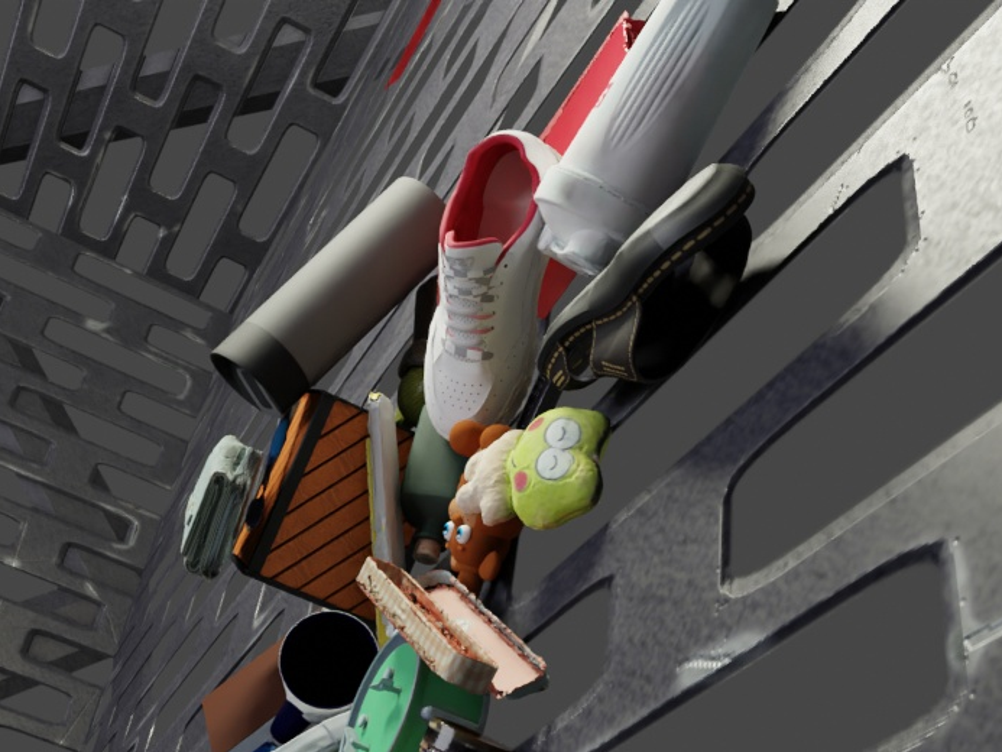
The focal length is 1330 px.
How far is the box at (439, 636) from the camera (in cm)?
87.9
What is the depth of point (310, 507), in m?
1.14
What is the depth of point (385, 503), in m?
1.05
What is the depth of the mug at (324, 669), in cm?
107.1
